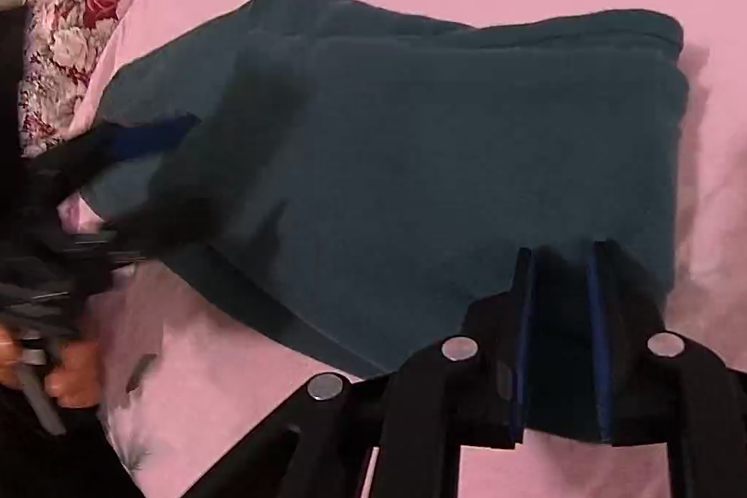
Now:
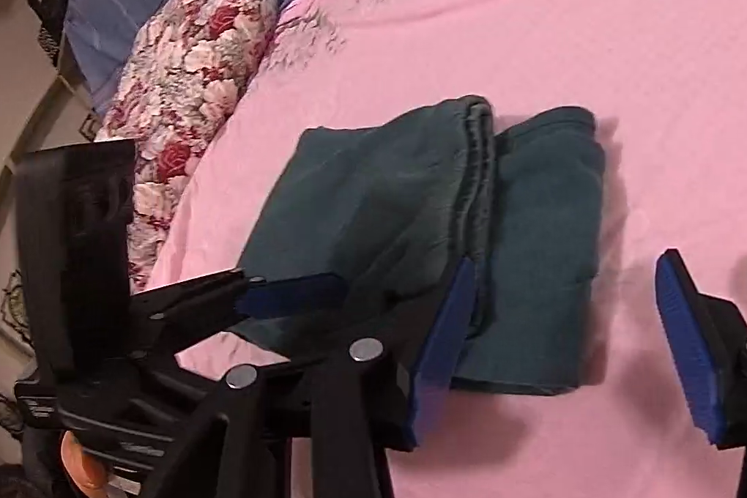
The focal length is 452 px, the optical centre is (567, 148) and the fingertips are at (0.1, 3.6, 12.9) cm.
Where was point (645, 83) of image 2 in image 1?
[739, 11]
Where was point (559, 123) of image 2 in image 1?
[642, 35]
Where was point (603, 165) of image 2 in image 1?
[686, 108]
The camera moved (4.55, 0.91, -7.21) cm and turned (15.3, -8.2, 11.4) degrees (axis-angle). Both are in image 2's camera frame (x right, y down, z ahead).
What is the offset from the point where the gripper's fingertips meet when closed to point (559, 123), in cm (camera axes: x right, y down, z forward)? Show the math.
Match in image 1: (642, 35)
Lens distortion: small
Without the rotation = (642, 35) rotated by (-15.3, 8.2, -11.4) degrees = (694, 137)
Disparity in x = 694 − 559 = 135 px
Pixels from centre = 694 − 567 = 127 px
Depth = (focal length × move right − pixels from centre × move ahead) / disparity = (452 × 4.55 − 127 × (-7.21)) / 135 = (2056.6 − (-915.67)) / 135 = 2972.27 / 135 = 22.0 cm
Right of the camera = (x − centre x) × depth / focal length = (559 − 567) × 22.0 / 452 = -0.4 cm
Down from the camera = (y − centre y) × depth / focal length = (123 − 148) × 22.0 / 452 = -1.2 cm
From the fingertips = (right, down, depth) − fingertips = (-0.4, -1.2, 22.0) − (0.1, 3.6, 12.9) = (-0.5, -4.8, 9.1) cm
Would closing now pinch that exact spot? no
